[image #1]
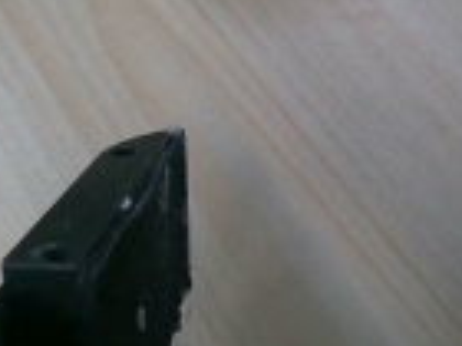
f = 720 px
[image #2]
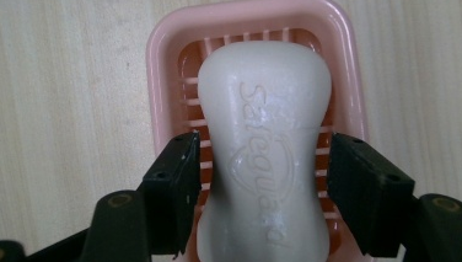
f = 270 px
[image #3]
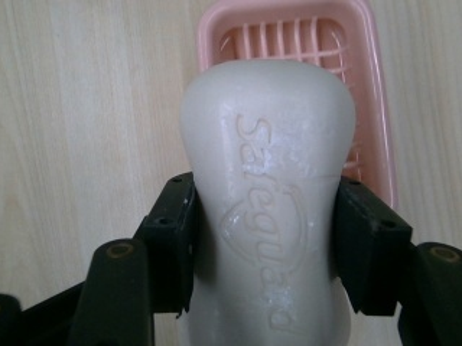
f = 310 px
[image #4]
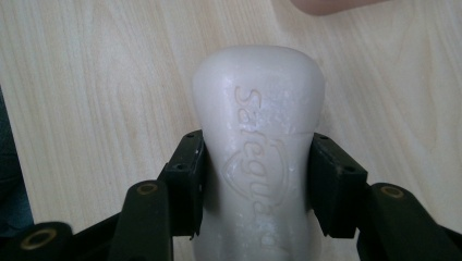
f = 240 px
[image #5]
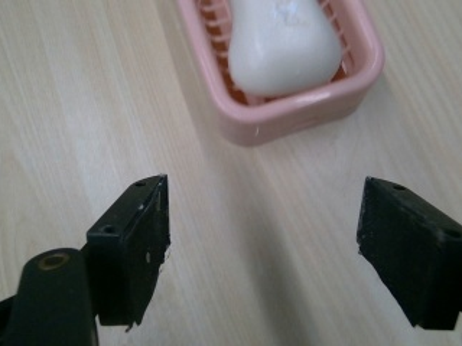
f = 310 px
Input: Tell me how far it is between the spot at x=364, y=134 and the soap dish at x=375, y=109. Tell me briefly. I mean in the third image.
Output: roughly 1.3 centimetres
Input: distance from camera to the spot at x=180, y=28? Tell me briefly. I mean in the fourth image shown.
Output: About 14.7 centimetres.
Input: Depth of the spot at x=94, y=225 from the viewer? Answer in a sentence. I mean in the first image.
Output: Its depth is about 7.4 centimetres.
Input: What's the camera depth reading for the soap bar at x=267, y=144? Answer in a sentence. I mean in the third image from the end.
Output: It's roughly 7.5 centimetres from the lens.
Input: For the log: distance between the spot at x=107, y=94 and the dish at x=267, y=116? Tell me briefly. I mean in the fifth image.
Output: ~9.9 centimetres
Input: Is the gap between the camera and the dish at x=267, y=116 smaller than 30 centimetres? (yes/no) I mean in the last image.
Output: Yes
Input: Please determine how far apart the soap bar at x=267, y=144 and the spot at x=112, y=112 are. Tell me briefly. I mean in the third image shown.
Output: Straight line: 13.4 centimetres.
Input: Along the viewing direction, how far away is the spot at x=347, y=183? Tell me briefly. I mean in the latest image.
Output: Around 16.8 centimetres.
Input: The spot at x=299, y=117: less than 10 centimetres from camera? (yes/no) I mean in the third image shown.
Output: Yes
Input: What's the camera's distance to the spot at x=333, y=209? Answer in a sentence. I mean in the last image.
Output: It's 16.6 centimetres away.
